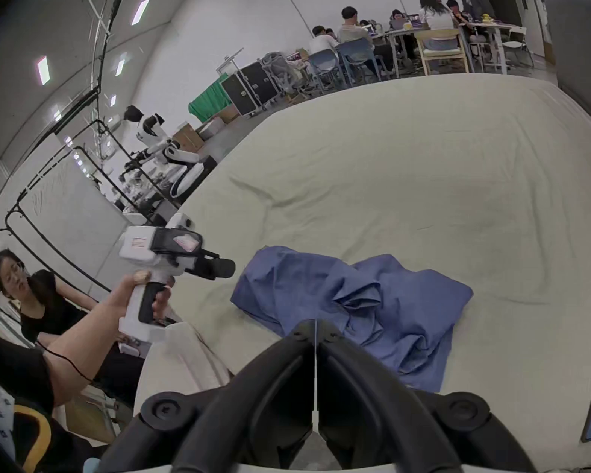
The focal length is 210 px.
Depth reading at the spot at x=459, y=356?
0.6 ft.

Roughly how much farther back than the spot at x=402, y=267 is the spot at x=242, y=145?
3.3 ft.

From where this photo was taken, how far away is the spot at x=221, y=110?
22.2 ft.

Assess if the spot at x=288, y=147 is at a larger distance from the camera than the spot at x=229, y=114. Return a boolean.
False

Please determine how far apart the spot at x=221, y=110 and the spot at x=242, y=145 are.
23.6 ft.

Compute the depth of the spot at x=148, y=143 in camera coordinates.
6.6 ft.

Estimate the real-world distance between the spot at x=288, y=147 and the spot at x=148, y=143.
7.2 ft.

